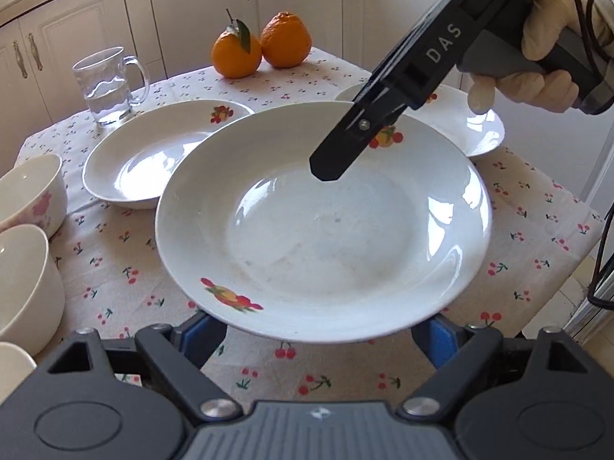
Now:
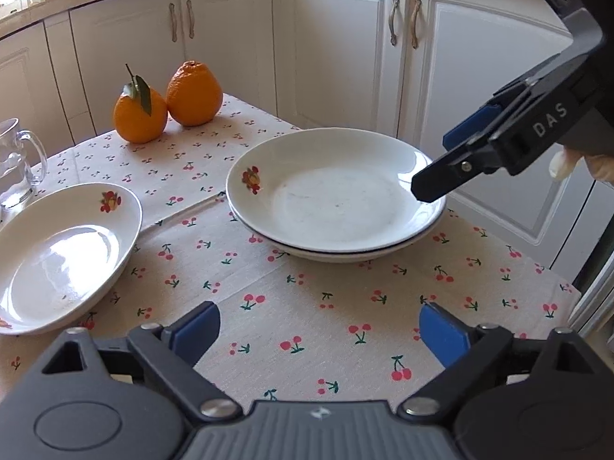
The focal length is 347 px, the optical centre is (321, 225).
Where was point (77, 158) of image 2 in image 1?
[173, 87]
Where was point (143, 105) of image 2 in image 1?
[243, 44]
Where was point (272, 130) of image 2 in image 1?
[356, 76]
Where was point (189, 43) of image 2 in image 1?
[262, 2]
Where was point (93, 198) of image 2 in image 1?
[205, 111]
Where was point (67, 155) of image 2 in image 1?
[163, 85]
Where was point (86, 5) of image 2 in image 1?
out of view
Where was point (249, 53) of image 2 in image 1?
[318, 16]
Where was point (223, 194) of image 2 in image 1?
hidden
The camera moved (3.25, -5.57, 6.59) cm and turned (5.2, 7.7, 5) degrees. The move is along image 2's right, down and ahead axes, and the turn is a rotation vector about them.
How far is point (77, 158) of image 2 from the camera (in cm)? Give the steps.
Same point in image 1: (173, 87)
Lens distortion: too large to triangulate
Depth: about 39.4 cm
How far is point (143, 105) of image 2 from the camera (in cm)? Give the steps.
Same point in image 1: (243, 44)
Lens distortion: too large to triangulate
Depth: about 37.8 cm
